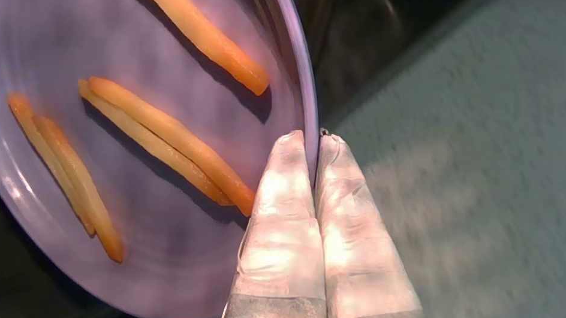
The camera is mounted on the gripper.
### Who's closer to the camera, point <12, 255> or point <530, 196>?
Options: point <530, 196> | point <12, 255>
point <530, 196>

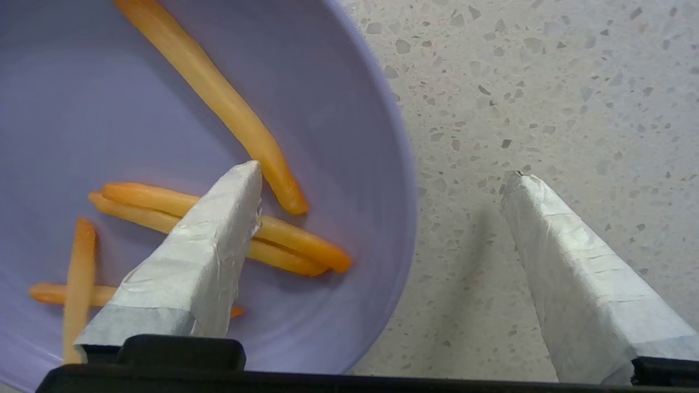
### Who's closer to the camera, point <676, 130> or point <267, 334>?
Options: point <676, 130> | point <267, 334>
point <676, 130>

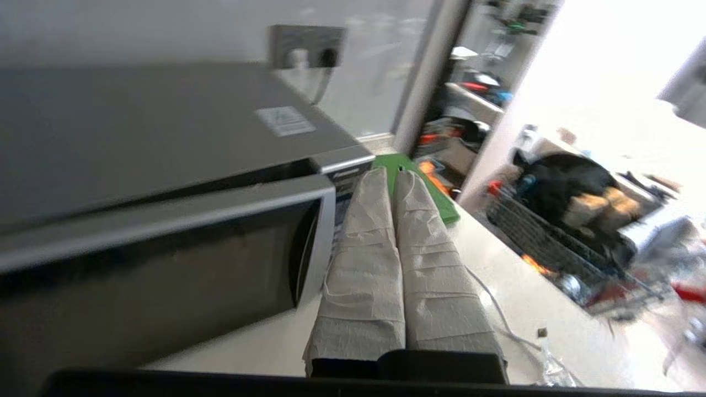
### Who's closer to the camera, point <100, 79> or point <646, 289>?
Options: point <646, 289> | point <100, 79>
point <100, 79>

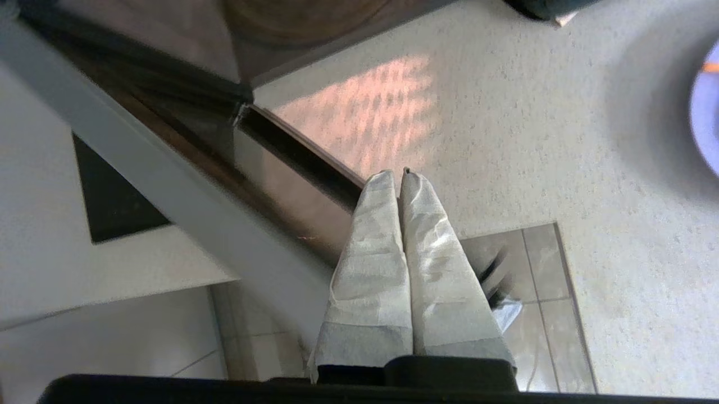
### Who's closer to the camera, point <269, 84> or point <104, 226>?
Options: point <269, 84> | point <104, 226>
point <269, 84>

